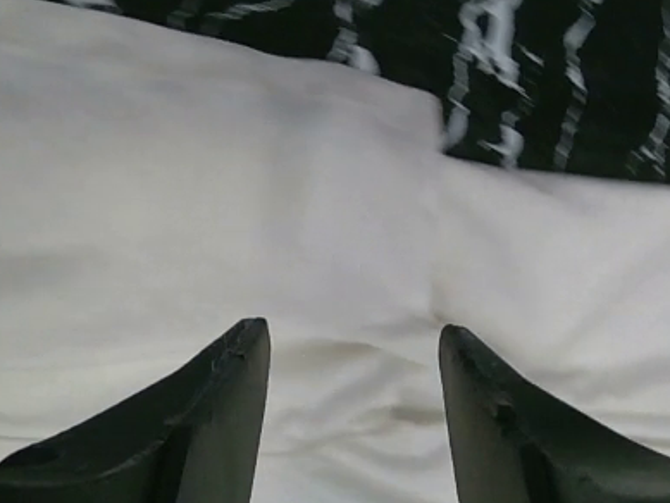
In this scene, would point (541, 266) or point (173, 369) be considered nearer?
point (173, 369)

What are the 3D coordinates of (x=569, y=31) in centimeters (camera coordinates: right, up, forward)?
(9.8, 9.2, 27.6)

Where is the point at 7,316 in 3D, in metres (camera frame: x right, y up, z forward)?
(-0.120, -0.024, 0.249)

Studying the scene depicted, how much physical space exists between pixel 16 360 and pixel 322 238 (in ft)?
0.406

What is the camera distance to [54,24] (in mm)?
243

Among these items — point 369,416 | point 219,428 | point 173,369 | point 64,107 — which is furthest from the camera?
point 369,416

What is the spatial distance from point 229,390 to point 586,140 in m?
0.230

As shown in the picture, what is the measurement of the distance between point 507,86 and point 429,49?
37 mm

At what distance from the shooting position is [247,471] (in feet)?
0.417

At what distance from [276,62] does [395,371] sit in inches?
5.25

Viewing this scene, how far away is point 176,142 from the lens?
0.246m

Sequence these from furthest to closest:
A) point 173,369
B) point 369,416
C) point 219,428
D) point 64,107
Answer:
point 369,416, point 173,369, point 64,107, point 219,428

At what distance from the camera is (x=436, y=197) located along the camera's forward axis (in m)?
0.269

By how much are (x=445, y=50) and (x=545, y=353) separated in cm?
14.2

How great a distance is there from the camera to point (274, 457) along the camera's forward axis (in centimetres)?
28.4

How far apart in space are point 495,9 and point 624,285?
0.446ft

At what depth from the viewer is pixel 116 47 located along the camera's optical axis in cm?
24.5

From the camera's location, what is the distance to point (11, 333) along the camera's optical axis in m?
0.252

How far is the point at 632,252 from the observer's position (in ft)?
0.978

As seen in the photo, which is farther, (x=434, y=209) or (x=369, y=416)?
(x=369, y=416)

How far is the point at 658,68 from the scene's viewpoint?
285 millimetres

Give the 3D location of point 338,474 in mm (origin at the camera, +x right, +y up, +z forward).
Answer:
(2, -97, 293)
